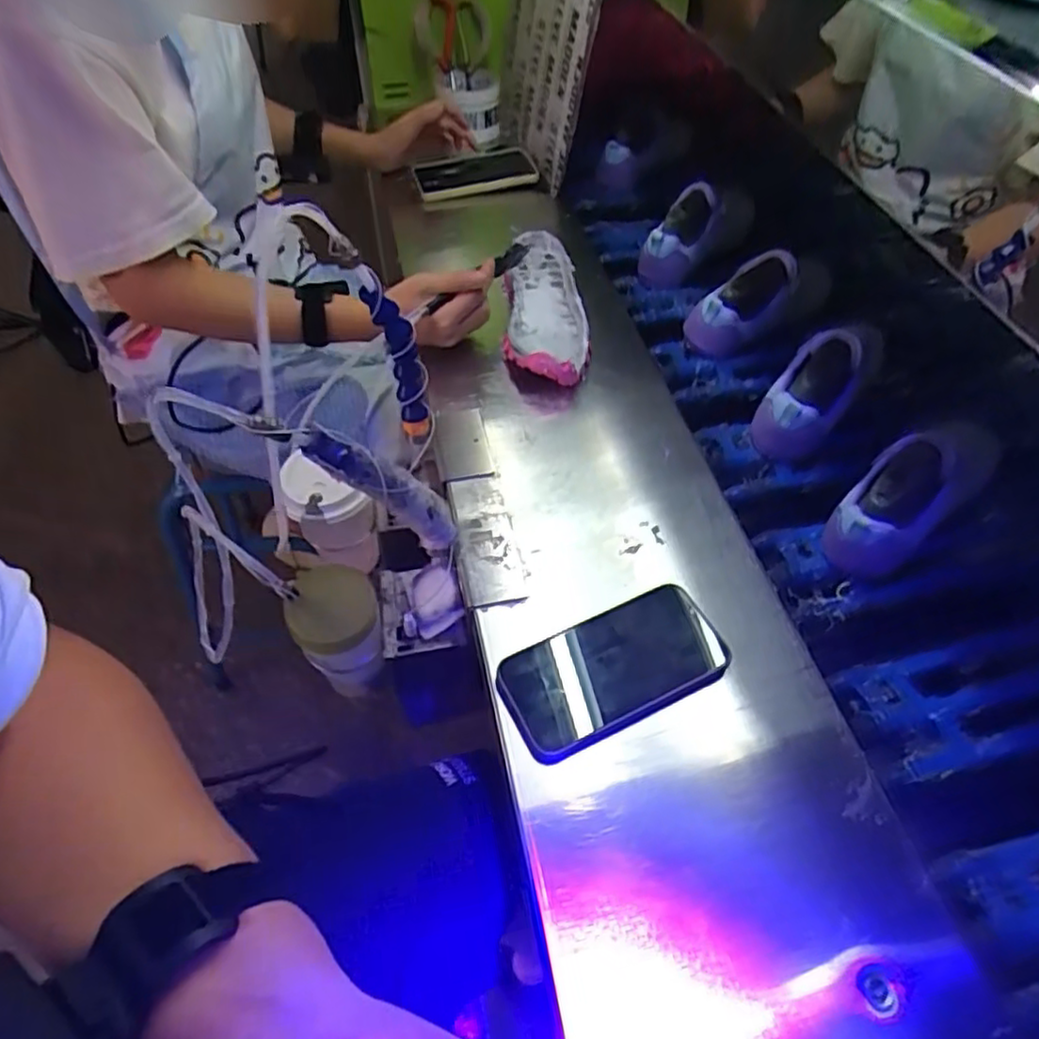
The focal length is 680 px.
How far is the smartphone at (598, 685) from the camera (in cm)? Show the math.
Opposite edges: (513, 721), (709, 623)
Actual size across the view ≈ 15.9 cm
Apparent size = sqrt((709 - 513)^2 + (721 - 623)^2) = 219 px
Distance from the camera = focal length * actual size / apparent size = 680 * 15.9 / 219 = 49.4 cm
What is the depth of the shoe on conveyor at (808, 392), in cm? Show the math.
Opposite edges: (867, 324), (764, 455)
Actual size across the view ≈ 16.5 cm
Apparent size = sqrt((867 - 764)^2 + (455 - 324)^2) = 167 px
Distance from the camera = focal length * actual size / apparent size = 680 * 16.5 / 167 = 67.2 cm
